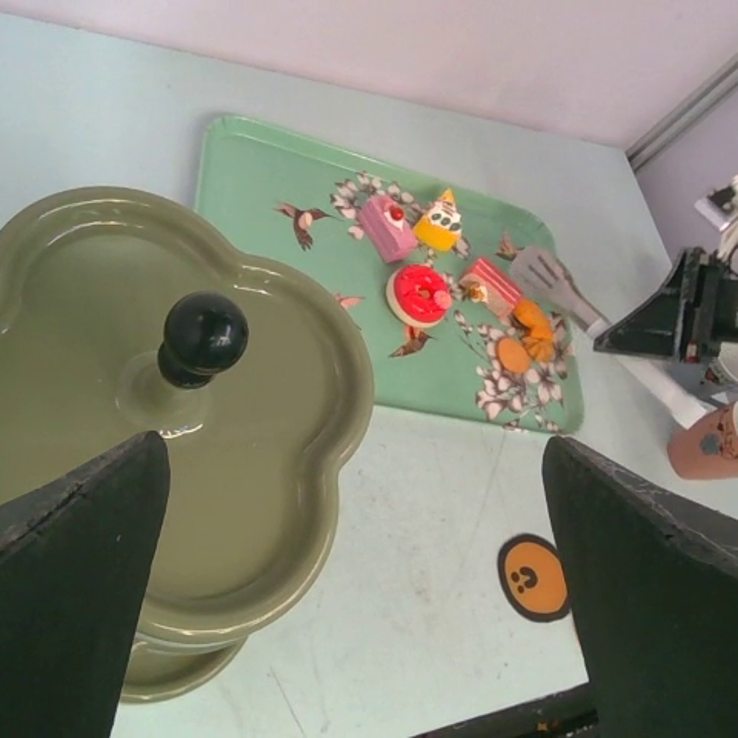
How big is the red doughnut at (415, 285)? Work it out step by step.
Physical size ≈ 6.7 cm
Edges: (396, 272), (441, 318)
Size in the image = √((441 − 396)² + (318 − 272)²) = 64 px
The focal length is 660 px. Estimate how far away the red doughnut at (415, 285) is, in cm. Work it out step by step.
Depth = focal length × physical size ÷ size in the image = 660 × 6.7 ÷ 64 = 69.1 cm
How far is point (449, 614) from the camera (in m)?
0.59
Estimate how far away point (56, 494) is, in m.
0.10
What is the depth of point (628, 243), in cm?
94.2
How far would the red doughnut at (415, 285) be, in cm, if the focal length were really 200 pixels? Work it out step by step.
Depth = focal length × physical size ÷ size in the image = 200 × 6.7 ÷ 64 = 20.9 cm
